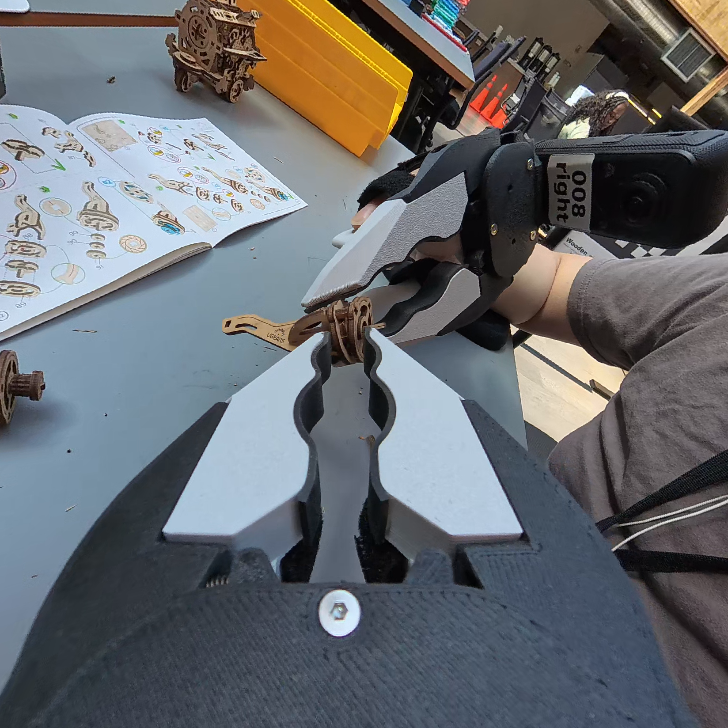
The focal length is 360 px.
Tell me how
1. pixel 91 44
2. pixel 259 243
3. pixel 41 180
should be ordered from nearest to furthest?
pixel 41 180 → pixel 259 243 → pixel 91 44

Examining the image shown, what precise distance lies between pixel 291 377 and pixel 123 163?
0.28 metres

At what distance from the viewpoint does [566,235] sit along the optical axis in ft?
2.57

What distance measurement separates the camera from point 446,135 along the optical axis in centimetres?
455.2

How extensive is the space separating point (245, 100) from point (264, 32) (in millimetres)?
93

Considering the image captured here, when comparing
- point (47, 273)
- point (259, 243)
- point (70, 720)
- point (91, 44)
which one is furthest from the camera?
point (91, 44)

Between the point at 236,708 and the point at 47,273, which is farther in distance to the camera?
the point at 47,273

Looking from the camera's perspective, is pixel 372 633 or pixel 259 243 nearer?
pixel 372 633

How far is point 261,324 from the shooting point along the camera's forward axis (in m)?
0.17

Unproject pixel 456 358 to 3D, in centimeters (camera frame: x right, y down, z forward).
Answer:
(9.4, -0.6, 37.0)

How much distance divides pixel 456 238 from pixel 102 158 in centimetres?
25.7

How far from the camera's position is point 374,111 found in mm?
497

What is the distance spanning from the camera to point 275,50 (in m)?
0.47

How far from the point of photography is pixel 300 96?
1.646 feet

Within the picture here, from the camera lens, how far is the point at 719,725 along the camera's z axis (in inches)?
7.99

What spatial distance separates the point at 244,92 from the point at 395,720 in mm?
604

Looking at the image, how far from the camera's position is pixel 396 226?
16.0cm

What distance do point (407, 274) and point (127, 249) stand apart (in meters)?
0.17

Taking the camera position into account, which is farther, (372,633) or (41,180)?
(41,180)

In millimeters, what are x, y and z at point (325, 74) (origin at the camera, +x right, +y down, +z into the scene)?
(-53, -387, 477)

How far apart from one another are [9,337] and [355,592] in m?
0.21

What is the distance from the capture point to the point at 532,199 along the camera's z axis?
0.21 meters

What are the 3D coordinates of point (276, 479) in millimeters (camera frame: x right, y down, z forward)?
(-19, 24, 74)
